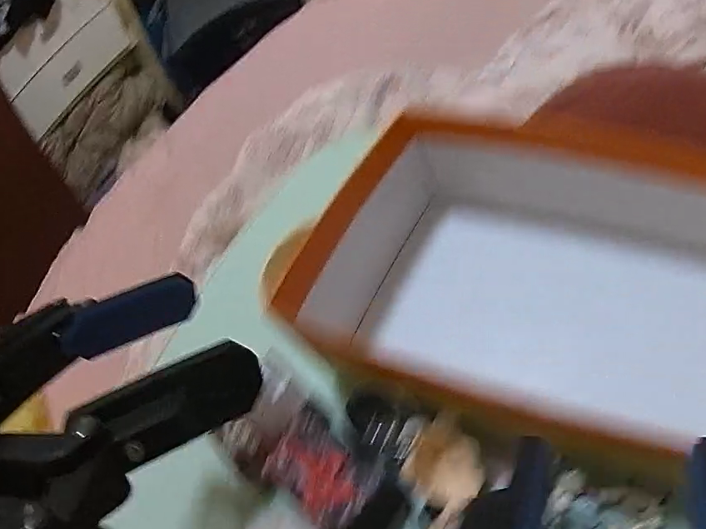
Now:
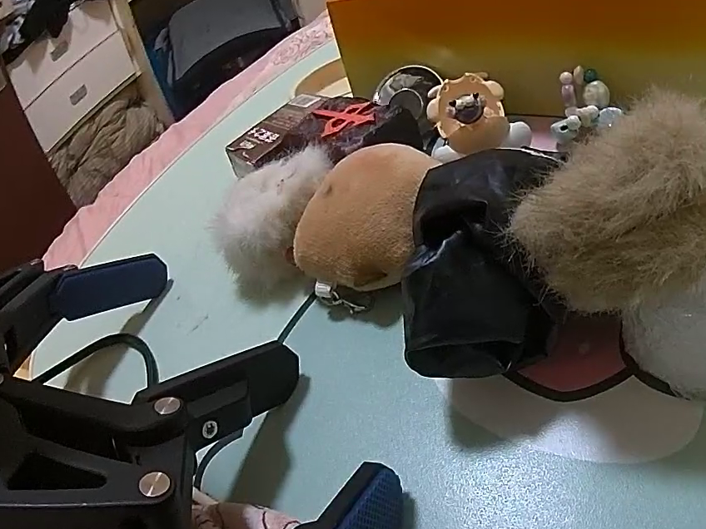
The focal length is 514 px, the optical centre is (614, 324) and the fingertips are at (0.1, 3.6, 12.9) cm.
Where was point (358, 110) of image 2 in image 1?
[333, 467]
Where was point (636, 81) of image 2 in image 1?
[617, 455]
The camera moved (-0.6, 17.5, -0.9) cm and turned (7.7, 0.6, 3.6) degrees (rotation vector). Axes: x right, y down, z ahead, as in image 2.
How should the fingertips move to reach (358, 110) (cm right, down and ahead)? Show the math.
In image 1: (333, 467)
Lens distortion: too large to triangulate
Depth by eye ≈ 17.4 cm
Right of the camera ≈ -10.2 cm
Down from the camera ≈ -8.6 cm
Offset = (right, down, depth) - fingertips = (-10.2, -8.6, 17.4) - (0.1, 3.6, 12.9) = (-10.3, -12.2, 4.5) cm
If I closed now, would that point be between the fingertips? no
